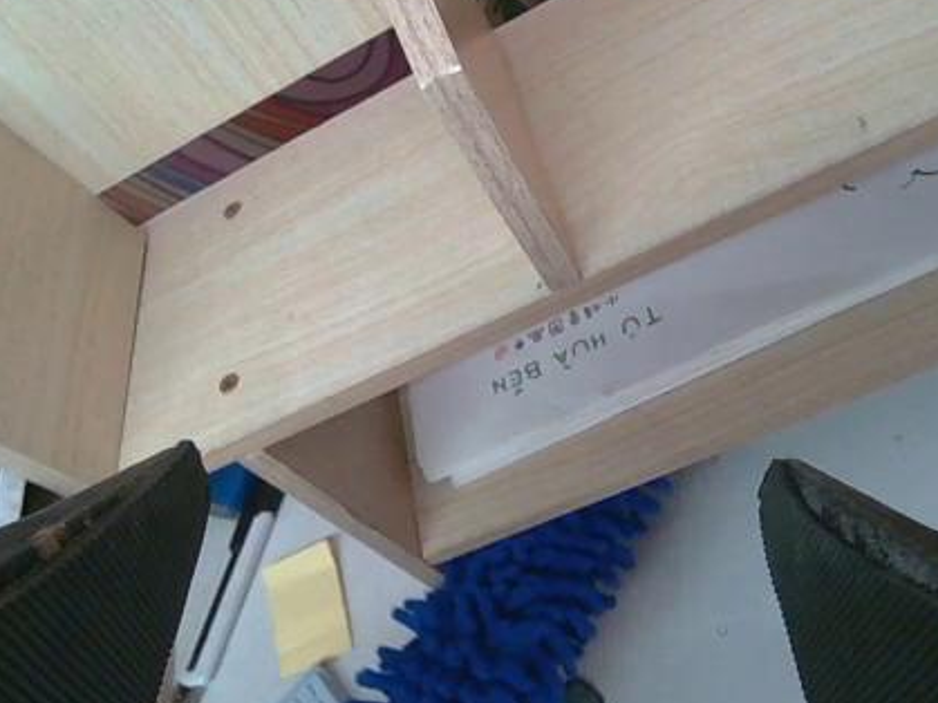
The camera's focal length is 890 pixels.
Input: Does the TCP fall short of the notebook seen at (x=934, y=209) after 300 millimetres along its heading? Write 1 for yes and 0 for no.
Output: 0
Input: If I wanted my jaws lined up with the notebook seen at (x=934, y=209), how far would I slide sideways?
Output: Right by 17.9 centimetres.
